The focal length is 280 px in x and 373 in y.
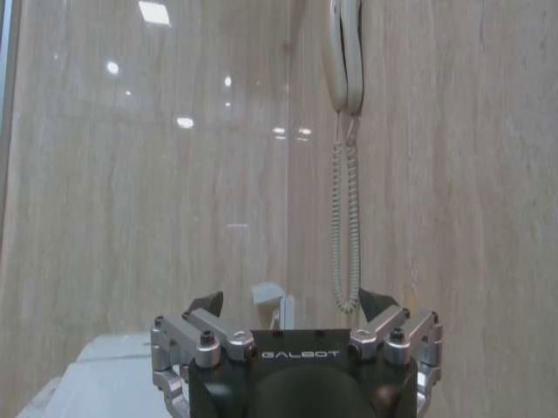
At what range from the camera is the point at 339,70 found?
1.828 ft

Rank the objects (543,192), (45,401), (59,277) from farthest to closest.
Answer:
(59,277)
(45,401)
(543,192)

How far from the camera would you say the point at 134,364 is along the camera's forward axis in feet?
2.447

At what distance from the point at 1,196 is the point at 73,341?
0.470 m

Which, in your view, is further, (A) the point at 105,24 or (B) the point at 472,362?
(A) the point at 105,24

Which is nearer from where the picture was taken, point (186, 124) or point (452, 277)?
point (452, 277)

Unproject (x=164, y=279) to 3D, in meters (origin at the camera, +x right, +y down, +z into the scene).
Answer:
(-0.450, 0.196, 1.089)

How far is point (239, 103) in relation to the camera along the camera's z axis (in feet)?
3.968

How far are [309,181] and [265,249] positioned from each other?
0.380 m

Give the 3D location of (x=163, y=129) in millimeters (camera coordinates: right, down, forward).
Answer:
(-474, -253, 1141)

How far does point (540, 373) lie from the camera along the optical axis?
22.1cm

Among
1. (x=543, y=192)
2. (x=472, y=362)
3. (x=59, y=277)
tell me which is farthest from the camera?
(x=59, y=277)

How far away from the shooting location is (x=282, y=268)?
1172 mm

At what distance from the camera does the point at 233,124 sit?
47.14 inches

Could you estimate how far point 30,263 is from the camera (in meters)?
1.005

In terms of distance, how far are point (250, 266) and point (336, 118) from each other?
0.638m

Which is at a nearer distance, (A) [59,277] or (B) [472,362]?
(B) [472,362]

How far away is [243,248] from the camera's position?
115.5 centimetres

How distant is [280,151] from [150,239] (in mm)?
591

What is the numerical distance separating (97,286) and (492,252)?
118.6 centimetres

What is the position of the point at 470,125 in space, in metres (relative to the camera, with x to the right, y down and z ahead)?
(0.204, -0.070, 0.299)

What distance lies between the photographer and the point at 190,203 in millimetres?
1134

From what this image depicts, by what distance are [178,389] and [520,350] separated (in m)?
0.274
